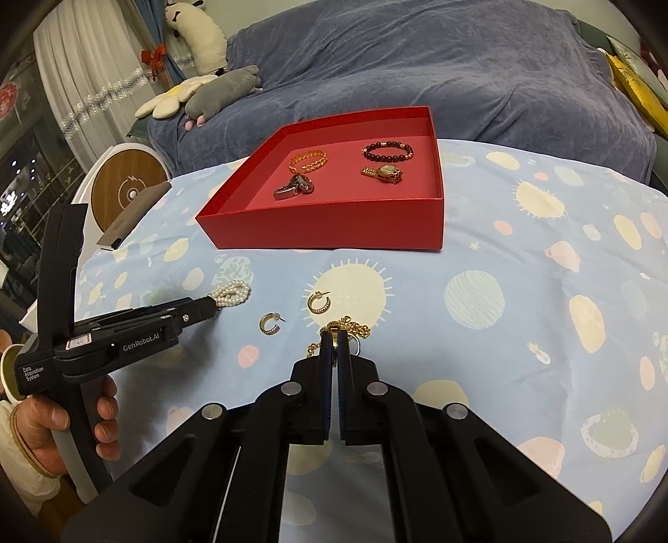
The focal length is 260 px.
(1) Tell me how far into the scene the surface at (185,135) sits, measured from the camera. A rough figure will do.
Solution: Looks like 38 inches.
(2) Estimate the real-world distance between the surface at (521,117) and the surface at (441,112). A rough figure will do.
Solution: About 10 inches.
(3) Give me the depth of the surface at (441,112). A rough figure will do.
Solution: It's roughly 23 inches from the lens.
